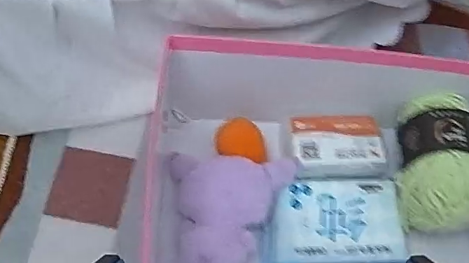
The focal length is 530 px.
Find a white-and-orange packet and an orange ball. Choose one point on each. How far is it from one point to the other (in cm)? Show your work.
White-and-orange packet: at (336, 148), depth ≈ 43.9 cm
Orange ball: at (239, 139), depth ≈ 42.8 cm
Gap in the image plane ≈ 8.1 cm
Depth gap = 43.9 - 42.8 = 1.1 cm
Distance = sqrt(gap in the image plane^2 + depth gap^2) = sqrt(8.1^2 + 1.1^2) = 8.2 cm
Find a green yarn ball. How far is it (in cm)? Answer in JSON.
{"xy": [444, 169], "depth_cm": 39.7}
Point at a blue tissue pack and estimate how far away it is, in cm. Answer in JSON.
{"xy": [332, 229], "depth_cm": 41.6}
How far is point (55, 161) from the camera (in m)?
0.43
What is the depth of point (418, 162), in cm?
41.4
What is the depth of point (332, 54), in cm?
40.2
